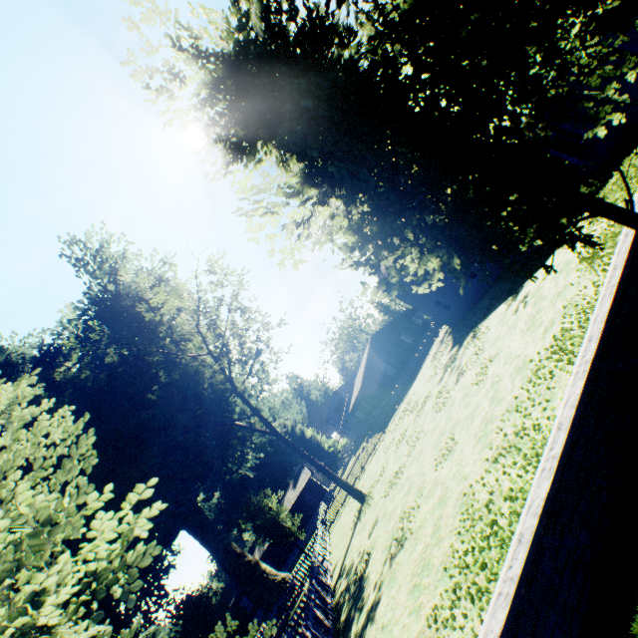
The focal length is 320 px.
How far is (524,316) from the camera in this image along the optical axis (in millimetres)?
11242

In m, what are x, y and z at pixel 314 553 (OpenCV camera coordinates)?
(-0.26, 13.57, 18.44)

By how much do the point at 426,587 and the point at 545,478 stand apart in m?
4.99

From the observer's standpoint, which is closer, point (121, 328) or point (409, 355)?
point (121, 328)

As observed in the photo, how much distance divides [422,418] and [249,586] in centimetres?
2361

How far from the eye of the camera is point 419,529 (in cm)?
931

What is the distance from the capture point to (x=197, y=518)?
100 ft

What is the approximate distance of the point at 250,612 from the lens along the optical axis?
42.8 meters

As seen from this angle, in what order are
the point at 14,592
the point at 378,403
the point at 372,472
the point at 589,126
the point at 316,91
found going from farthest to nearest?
1. the point at 378,403
2. the point at 372,472
3. the point at 589,126
4. the point at 316,91
5. the point at 14,592

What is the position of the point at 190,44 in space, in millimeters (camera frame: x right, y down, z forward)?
(-1529, -3279, 3809)

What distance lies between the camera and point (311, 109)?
106 inches

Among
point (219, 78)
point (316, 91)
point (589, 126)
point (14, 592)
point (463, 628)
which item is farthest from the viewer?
point (589, 126)

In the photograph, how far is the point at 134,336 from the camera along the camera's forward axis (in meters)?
25.0

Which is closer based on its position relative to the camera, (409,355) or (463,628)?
(463,628)

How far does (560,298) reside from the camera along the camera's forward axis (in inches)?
360

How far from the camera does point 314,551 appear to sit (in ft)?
61.8

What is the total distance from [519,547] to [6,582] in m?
4.87

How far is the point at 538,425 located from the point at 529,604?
3.79m

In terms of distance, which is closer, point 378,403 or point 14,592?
point 14,592

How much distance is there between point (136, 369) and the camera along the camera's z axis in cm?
2009

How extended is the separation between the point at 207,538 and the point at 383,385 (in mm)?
23698

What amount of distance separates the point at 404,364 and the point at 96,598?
129ft

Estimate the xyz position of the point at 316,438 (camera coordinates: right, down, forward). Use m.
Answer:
(-0.48, 22.74, 60.91)
